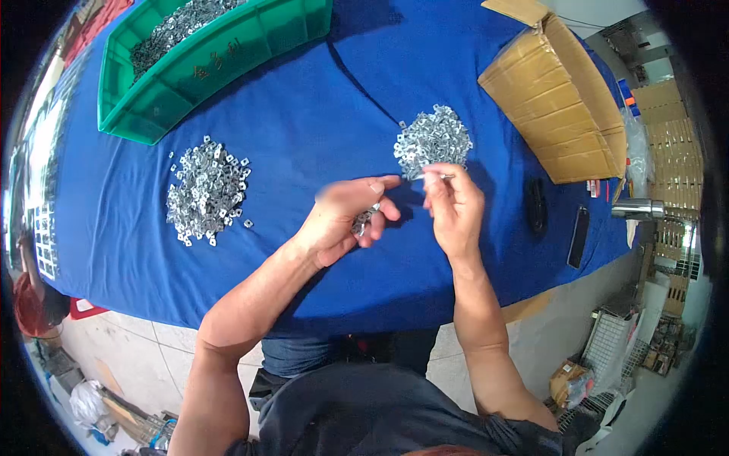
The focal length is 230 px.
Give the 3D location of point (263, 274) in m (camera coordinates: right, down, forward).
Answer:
(-0.126, 0.066, 0.278)

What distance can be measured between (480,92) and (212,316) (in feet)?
1.932

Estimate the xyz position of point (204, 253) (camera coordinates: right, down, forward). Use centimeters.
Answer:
(-25.4, 4.8, 31.6)

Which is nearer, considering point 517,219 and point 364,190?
point 364,190

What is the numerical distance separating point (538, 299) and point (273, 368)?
1.611m

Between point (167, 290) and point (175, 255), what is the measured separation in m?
0.077

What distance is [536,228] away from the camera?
0.377 meters

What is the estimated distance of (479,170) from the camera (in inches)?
14.13

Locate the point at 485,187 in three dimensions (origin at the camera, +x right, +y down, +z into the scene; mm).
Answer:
(217, -63, 363)

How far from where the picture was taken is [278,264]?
0.901ft

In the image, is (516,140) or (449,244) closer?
(449,244)

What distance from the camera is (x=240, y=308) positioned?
0.877 feet

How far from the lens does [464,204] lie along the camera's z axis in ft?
0.822

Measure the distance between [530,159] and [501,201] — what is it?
0.132 metres

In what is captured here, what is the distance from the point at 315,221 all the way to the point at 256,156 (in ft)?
0.495

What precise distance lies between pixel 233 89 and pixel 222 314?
0.354 meters

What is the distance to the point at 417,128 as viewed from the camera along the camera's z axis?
0.336 meters

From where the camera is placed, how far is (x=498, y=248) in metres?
0.369

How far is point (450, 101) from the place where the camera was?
1.144 feet

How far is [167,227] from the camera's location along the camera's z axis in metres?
0.299

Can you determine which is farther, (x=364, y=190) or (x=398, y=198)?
(x=398, y=198)
